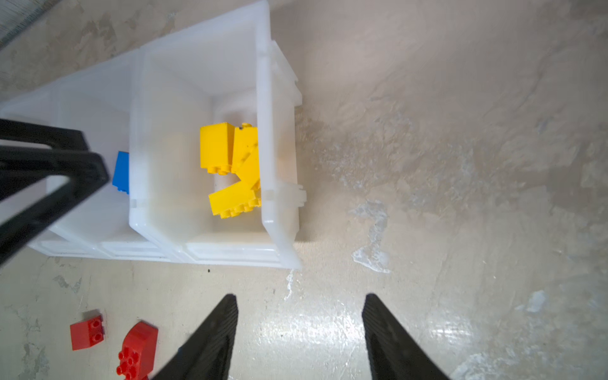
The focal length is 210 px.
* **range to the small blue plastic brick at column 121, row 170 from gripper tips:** 26.5 centimetres.
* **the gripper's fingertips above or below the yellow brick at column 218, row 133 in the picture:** Below.
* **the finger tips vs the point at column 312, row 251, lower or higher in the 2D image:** Lower.
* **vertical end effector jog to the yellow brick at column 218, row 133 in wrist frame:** 3.8 centimetres up.
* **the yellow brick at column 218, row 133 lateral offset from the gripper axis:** 7.5 centimetres to the left.
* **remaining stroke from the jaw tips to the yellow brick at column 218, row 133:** 14.3 centimetres.
